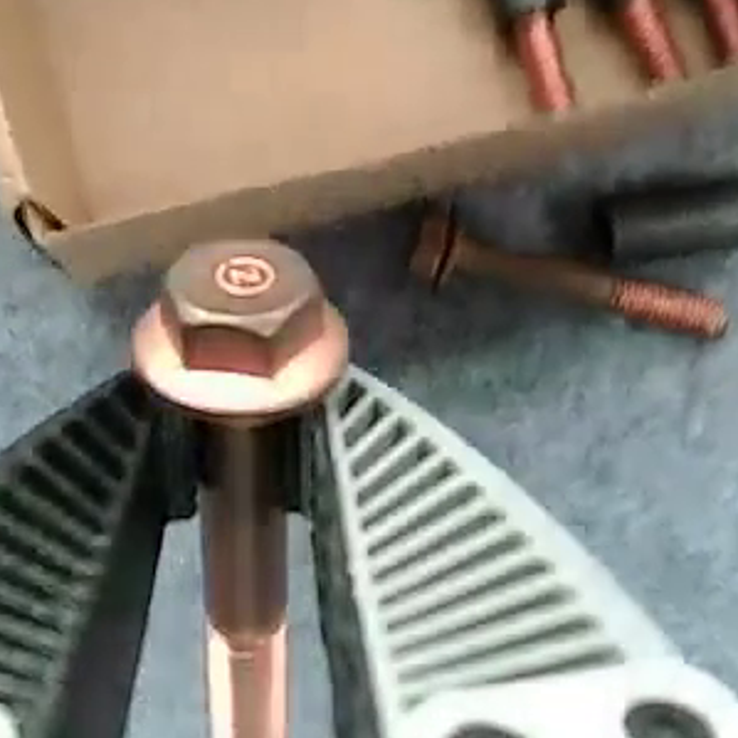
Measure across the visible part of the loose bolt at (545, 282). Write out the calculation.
True size: about 6.8 cm
Edge pixels: (417, 238), (706, 337)
Size in pixels = sqrt((706 - 417)^2 + (337 - 238)^2) = 305 px
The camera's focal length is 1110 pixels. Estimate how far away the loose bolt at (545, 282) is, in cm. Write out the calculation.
Distance = focal length * true size / size in pixels = 1110 * 6.8 / 305 = 24.7 cm
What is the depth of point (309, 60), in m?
0.266
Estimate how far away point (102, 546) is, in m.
0.096
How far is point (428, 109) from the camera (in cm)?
26.1
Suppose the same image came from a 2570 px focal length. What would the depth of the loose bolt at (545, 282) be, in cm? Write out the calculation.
Distance = focal length * true size / size in pixels = 2570 * 6.8 / 305 = 57.3 cm
